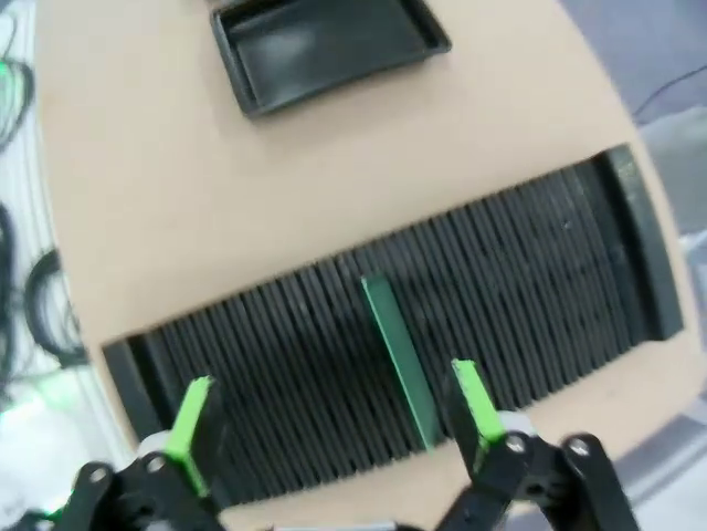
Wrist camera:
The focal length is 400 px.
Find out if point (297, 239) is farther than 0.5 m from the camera No
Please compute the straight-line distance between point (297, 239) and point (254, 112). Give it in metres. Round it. 0.11
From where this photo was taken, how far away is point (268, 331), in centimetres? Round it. 31
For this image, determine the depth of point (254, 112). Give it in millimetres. 299
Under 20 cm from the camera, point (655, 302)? No
